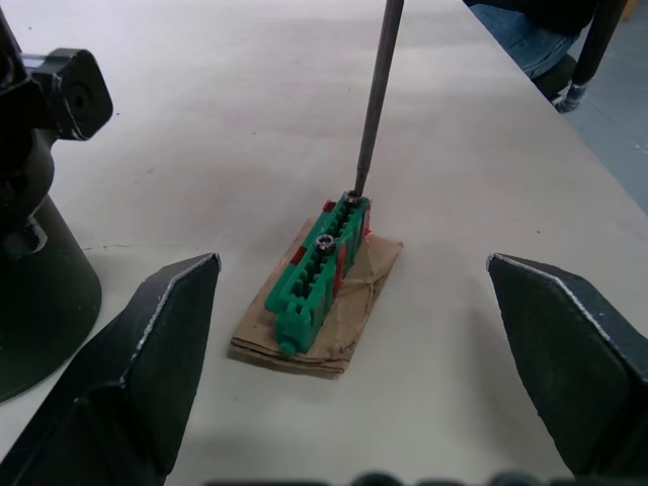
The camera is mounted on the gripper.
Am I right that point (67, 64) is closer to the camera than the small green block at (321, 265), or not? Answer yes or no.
yes
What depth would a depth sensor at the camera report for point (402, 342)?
Somewhere near 9.6 centimeters.
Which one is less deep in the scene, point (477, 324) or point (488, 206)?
Looks like point (477, 324).
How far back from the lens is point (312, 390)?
Point (312, 390) sits about 8.7 centimeters away.
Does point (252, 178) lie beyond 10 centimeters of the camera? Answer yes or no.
yes
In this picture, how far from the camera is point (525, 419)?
About 8.3 centimeters.
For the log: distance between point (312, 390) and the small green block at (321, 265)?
roughly 2.8 centimeters
